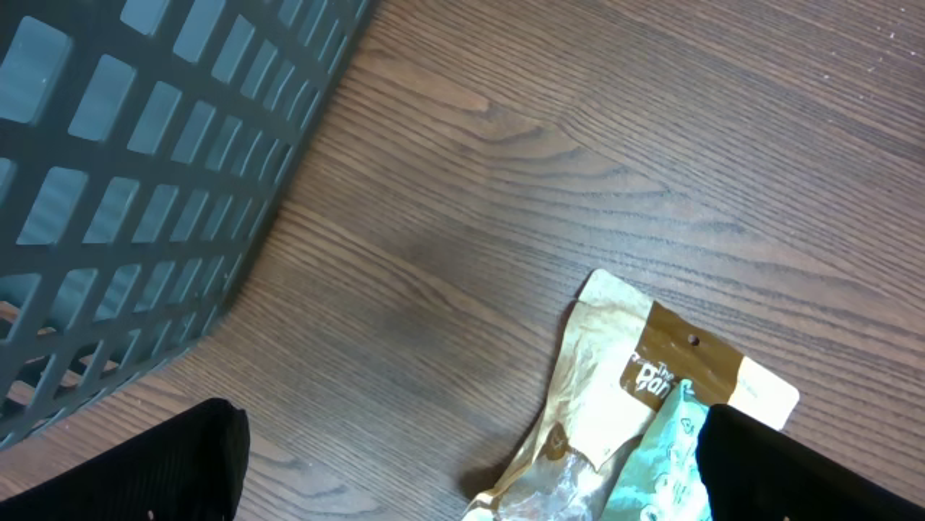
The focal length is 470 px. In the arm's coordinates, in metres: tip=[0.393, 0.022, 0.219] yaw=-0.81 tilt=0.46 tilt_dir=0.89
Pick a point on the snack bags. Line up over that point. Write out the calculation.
Snack bags: pixel (646, 418)
Spot straight below the gripper: (485, 312)
Gap right in the picture ≈ 0.100 m
Gap up in the picture ≈ -0.060 m
Picture right, in the arm's axes = (cos(yaw), sin(yaw)) = (cos(-0.81), sin(-0.81)) = (0.689, -0.724)
Picture up, in the arm's axes = (-sin(yaw), cos(yaw)) = (0.724, 0.689)
Move = gap right · picture right + gap up · picture up = 0.100 · (0.689, -0.724) + (-0.060) · (0.724, 0.689) = (0.025, -0.114) m
Goal = tip + move = (0.393, 0.022) + (0.025, -0.114) = (0.418, -0.092) m
Length of the move = √(0.025² + (-0.114)²) = 0.117 m
Lined up before moving (within 0.02 m)? 0.117 ≥ 0.02, so no
